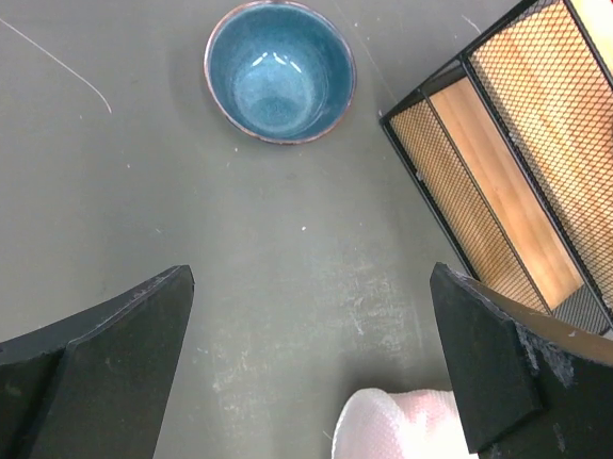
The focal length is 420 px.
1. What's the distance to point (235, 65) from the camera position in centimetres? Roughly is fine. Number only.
41
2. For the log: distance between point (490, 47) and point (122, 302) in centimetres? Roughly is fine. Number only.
32
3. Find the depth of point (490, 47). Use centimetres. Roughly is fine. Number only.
31
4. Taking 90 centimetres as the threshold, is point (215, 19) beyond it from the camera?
No
